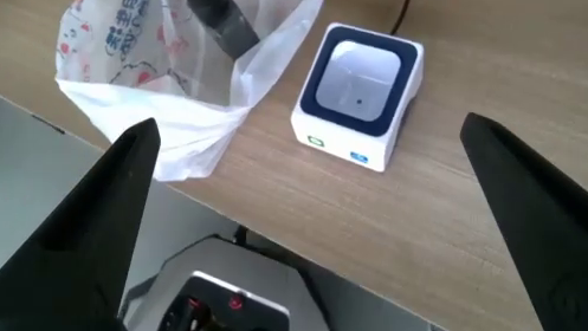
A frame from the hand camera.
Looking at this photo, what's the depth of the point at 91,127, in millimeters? 476 millimeters
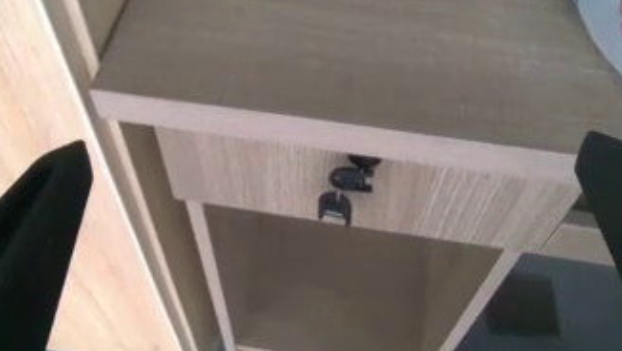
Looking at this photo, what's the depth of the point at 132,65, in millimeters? 394 millimeters
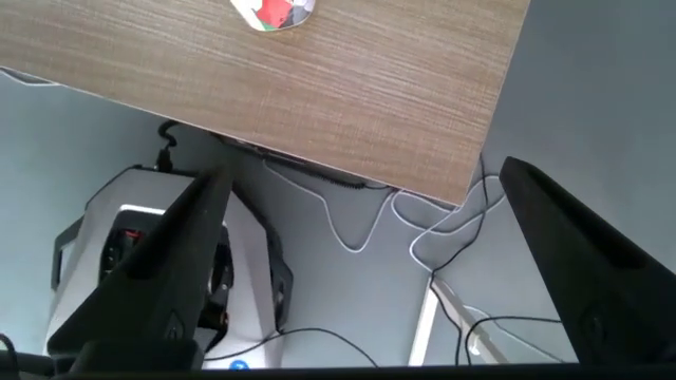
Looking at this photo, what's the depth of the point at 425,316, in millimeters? 1069 millimeters
